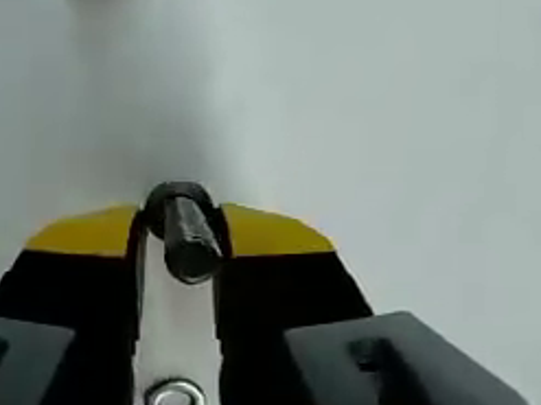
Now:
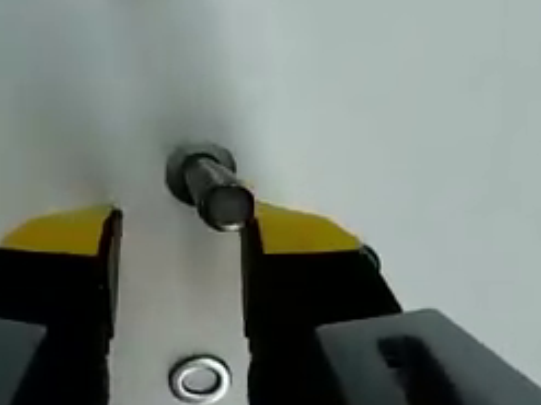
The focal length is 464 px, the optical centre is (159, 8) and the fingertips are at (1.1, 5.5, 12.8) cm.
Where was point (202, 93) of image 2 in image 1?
[172, 125]
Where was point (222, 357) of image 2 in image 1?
[196, 381]
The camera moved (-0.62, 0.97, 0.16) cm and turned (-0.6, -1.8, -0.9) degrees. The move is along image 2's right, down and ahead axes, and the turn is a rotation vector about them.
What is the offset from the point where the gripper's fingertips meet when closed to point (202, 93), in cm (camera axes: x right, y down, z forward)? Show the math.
Same point in image 1: (172, 125)
Lens distortion: too large to triangulate
Estimated depth ≈ 13.5 cm
Right of the camera = (x − centre x) × depth ÷ focal length = (202 − 159) × 13.5 ÷ 464 = 1.3 cm
Down from the camera = (y − centre y) × depth ÷ focal length = (93 − 8) × 13.5 ÷ 464 = 2.5 cm
Offset = (right, down, depth) − fingertips = (1.3, 2.5, 13.5) − (1.1, 5.5, 12.8) = (0.2, -3.0, 0.7) cm
Would closing now pinch that exact spot? no
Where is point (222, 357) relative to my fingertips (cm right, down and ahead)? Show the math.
Same point in image 1: (196, 381)
Lens distortion: too large to triangulate
Estimated depth ≈ 11.3 cm
Right of the camera ≈ 2.0 cm
Down from the camera ≈ 10.8 cm
Offset = (right, down, depth) − fingertips = (2.0, 10.8, 11.3) − (1.1, 5.5, 12.8) = (0.9, 5.3, -1.5) cm
Would closing now pinch that exact spot? no
